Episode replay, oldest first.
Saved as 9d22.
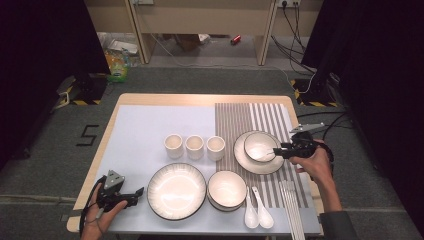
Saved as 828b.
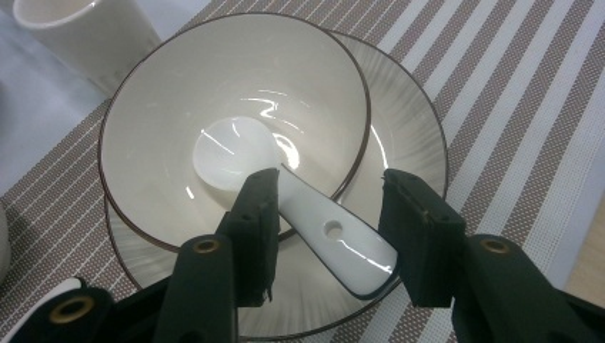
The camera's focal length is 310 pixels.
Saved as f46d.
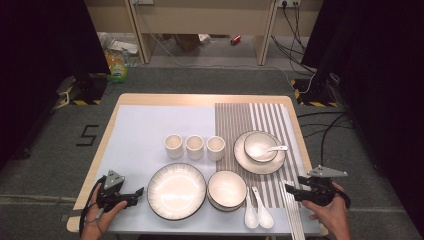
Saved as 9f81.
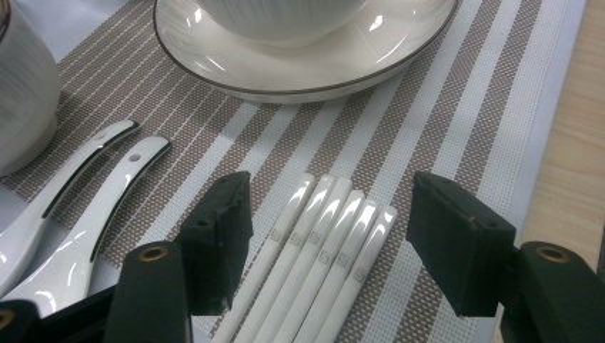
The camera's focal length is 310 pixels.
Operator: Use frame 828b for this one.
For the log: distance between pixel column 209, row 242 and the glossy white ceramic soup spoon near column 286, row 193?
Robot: The distance is about 3.3 cm.
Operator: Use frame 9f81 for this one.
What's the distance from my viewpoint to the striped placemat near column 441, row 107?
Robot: It's about 17.2 cm away.
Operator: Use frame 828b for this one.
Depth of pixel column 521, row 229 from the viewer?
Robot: 16.6 cm, roughly.
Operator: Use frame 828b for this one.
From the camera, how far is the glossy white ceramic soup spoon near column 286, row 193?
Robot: Somewhere near 9.7 cm.
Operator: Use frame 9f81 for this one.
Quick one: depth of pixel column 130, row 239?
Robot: The depth is 15.5 cm.
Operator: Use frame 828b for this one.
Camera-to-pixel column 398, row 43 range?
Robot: About 22.8 cm.
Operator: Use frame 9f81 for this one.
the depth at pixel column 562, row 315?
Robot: About 4.9 cm.
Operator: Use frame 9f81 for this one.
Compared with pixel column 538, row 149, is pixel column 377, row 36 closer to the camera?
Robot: nope
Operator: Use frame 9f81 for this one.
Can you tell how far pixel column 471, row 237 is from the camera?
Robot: Around 6.8 cm.
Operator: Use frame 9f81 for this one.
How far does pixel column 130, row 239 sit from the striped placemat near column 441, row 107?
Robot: My estimate is 17.9 cm.
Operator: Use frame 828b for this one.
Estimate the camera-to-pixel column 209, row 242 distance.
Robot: 6.9 cm, roughly.
